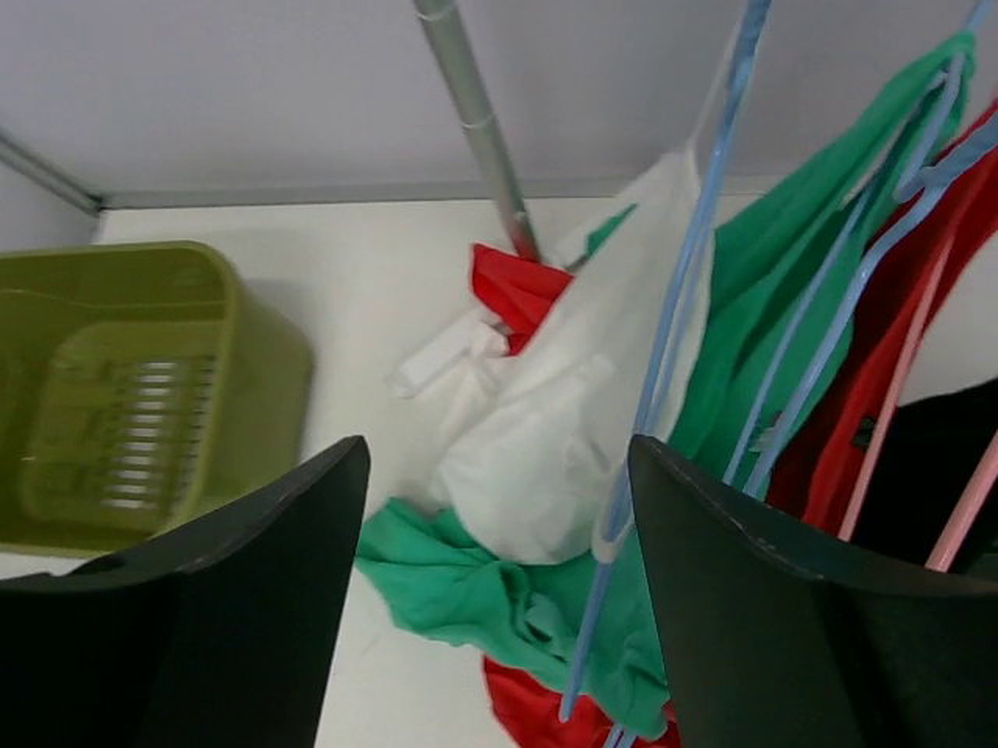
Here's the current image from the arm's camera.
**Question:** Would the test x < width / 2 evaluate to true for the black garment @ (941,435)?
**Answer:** no

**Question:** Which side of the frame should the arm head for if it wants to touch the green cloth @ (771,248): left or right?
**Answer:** right

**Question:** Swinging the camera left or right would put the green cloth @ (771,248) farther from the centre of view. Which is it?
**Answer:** left

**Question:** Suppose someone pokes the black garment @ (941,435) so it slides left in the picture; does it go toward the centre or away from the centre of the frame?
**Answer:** toward the centre

